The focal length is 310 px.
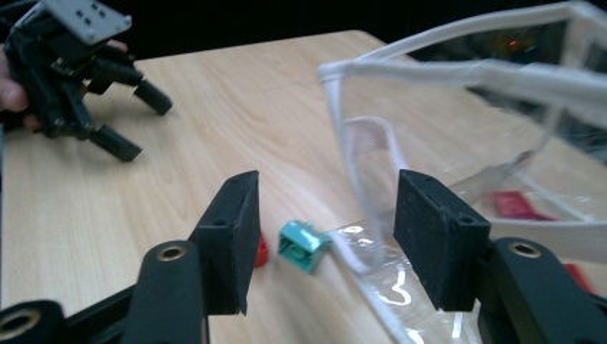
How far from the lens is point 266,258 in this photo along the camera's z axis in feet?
0.793

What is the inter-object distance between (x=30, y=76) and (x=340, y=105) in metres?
0.266

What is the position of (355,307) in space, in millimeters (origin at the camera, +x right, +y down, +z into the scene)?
(38, 99, 227)

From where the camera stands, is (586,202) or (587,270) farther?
(586,202)

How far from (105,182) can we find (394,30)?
1.539 metres

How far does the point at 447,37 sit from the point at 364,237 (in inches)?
6.75

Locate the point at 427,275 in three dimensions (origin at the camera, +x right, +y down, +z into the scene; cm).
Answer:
(3.2, 2.7, 8.1)

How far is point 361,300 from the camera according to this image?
0.759 ft

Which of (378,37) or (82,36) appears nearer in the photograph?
(82,36)

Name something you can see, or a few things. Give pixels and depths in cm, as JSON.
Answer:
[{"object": "small teal plastic brick", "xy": [305, 244], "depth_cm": 22.5}]

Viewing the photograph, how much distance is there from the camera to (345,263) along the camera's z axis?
0.826 feet

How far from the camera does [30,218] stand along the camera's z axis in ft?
0.829

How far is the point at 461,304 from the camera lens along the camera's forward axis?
0.243 ft

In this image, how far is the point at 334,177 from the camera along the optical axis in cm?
32.4

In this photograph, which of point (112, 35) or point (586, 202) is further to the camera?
point (586, 202)

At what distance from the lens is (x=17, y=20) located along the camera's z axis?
0.256 metres

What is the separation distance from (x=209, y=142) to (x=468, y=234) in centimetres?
31.2

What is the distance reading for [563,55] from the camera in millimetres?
212
